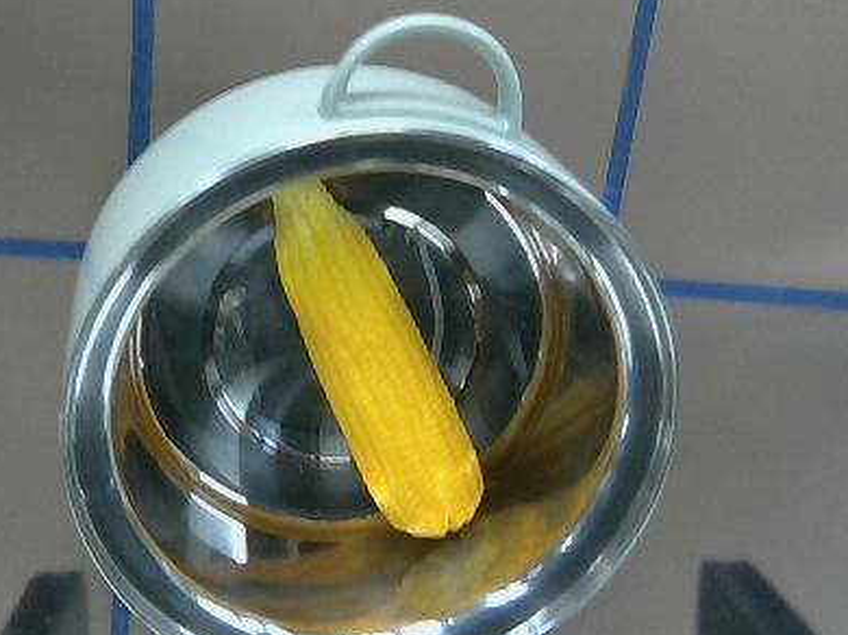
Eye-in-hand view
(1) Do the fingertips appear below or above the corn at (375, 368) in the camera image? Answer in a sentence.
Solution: The fingertips appear below the corn at (375, 368) in the camera image.
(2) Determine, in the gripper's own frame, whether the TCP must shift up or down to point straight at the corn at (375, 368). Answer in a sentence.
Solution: In the end effector's frame, the vertical direction toward the corn at (375, 368) is down.
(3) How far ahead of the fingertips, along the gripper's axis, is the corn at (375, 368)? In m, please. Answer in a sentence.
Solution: Ignoring sideways offset, the corn at (375, 368) is ahead of the fingertips along the tool axis by 0.260 m.
